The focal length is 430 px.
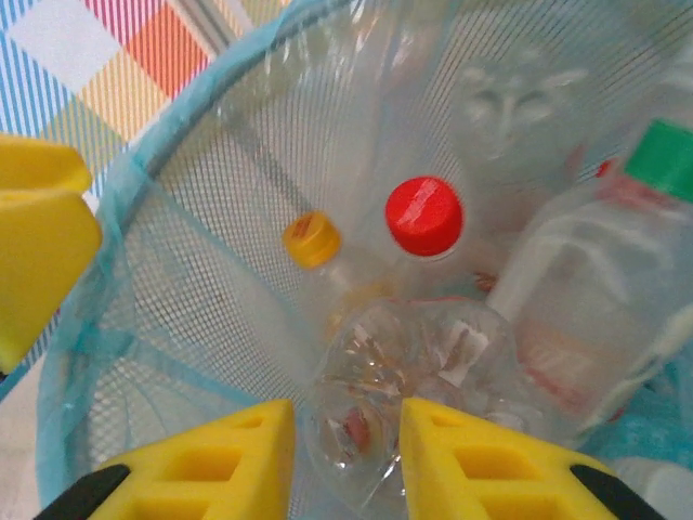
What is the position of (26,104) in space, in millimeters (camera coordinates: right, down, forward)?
(-370, -184, 495)

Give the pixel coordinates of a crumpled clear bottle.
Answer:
[412, 369]

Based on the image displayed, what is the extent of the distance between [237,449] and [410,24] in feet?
0.628

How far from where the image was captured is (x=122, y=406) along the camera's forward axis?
14.4 cm

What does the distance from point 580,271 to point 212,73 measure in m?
0.168

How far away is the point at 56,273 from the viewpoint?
9.6cm

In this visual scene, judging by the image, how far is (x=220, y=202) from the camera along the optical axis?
0.204 meters

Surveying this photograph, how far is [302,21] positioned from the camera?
0.186 metres

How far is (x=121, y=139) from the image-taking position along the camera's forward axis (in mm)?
591

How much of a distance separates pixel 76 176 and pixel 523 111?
185mm

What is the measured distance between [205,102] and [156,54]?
1.591ft

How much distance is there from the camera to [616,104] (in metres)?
0.178

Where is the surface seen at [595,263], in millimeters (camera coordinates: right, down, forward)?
(83, 1, 138)

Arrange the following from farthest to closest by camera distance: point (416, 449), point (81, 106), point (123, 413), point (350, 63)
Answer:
point (81, 106) → point (350, 63) → point (123, 413) → point (416, 449)

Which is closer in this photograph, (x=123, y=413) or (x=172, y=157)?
(x=123, y=413)

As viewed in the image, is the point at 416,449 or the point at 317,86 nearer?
the point at 416,449

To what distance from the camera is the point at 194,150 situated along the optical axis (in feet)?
0.618

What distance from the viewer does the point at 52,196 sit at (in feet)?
0.317
